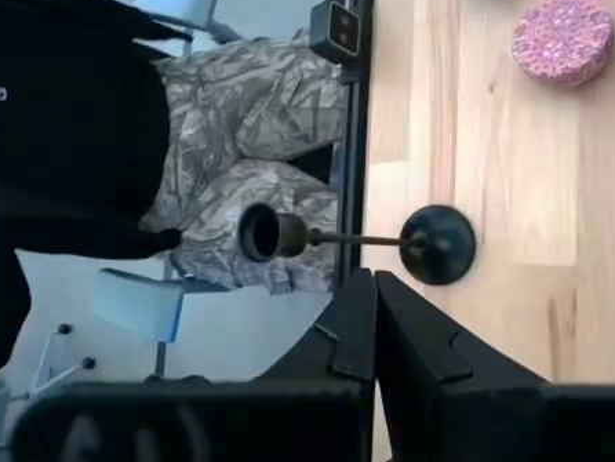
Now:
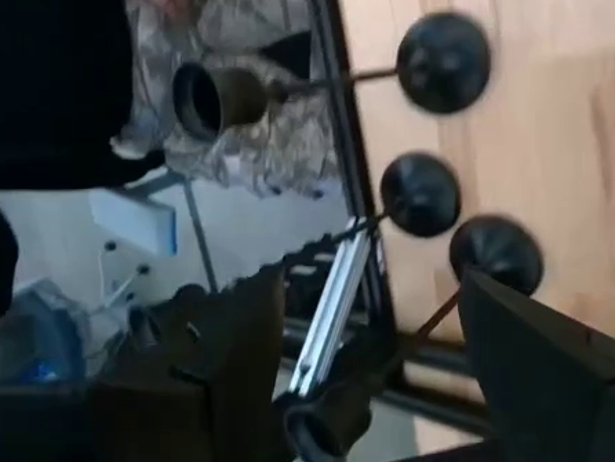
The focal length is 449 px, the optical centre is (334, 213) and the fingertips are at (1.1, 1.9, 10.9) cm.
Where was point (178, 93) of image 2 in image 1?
[245, 222]
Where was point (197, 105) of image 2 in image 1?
[255, 233]
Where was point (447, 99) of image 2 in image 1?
[435, 274]
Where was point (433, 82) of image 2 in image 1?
[426, 256]
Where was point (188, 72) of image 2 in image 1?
[257, 209]
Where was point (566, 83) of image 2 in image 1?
[530, 286]
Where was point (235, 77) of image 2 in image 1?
[291, 220]
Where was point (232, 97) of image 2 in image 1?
[288, 235]
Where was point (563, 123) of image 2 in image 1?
[524, 316]
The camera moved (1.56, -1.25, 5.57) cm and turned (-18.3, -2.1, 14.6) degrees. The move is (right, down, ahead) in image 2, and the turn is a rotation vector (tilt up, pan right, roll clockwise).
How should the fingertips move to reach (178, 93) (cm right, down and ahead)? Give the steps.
Same point in image 1: (245, 222)
Lens distortion: small
With the camera's turn undone = (245, 222) rotated by (18.3, 2.1, -14.6) degrees = (246, 98)
Disparity in x = 246 - 178 = 68 px
Pixels from centre = 246 - 334 = -88 px
Depth = (focal length * move right - pixels from centre * move ahead) / disparity = (449 * 1.56 - (-88) * 5.57) / 68 = (700.44 - (-490.16)) / 68 = 1190.6 / 68 = 17.5 cm
Right of the camera = (x - centre x) * depth / focal length = (178 - 334) * 17.5 / 449 = -6.1 cm
Down from the camera = (y - centre y) * depth / focal length = (93 - 213) * 17.5 / 449 = -4.7 cm
From the fingertips = (right, down, depth) - fingertips = (-6.1, -4.7, 17.5) - (1.1, 1.9, 10.9) = (-7.2, -6.6, 6.6) cm
Between the fingers? no
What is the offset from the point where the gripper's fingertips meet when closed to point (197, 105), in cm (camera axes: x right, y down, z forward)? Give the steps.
Same point in image 1: (255, 233)
Lens distortion: small
With the camera's turn undone = (255, 233) rotated by (18.3, 2.1, -14.6) degrees = (259, 106)
Disparity in x = 259 - 197 = 62 px
Pixels from centre = 259 - 334 = -75 px
Depth = (focal length * move right - pixels from centre * move ahead) / disparity = (449 * 1.56 - (-75) * 5.57) / 62 = (700.44 - (-417.75)) / 62 = 1118.19 / 62 = 18.0 cm
Right of the camera = (x - centre x) * depth / focal length = (197 - 334) * 18.0 / 449 = -5.5 cm
Down from the camera = (y - centre y) * depth / focal length = (105 - 213) * 18.0 / 449 = -4.3 cm
From the fingertips = (right, down, depth) - fingertips = (-5.5, -4.3, 18.0) - (1.1, 1.9, 10.9) = (-6.6, -6.2, 7.1) cm
Between the fingers? no
